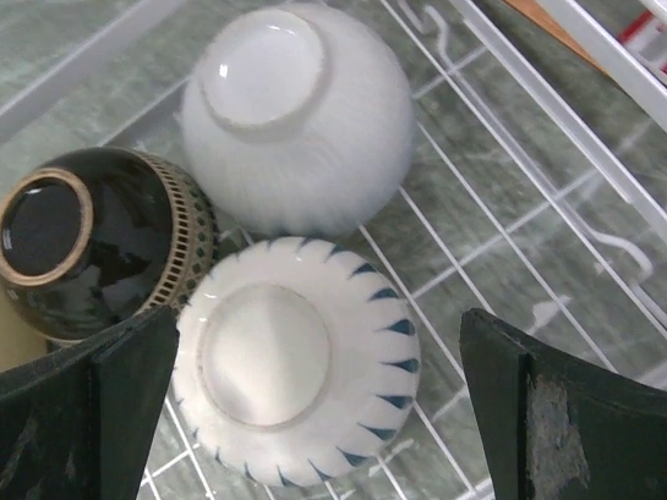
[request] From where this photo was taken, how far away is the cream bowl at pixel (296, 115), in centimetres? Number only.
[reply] 18.9
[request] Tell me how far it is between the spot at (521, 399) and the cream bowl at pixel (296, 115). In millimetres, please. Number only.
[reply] 133
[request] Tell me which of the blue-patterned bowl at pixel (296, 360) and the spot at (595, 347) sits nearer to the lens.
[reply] blue-patterned bowl at pixel (296, 360)
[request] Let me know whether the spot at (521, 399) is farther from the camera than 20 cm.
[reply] no
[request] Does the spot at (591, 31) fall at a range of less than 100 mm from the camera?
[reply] no
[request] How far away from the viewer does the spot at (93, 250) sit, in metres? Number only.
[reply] 0.208
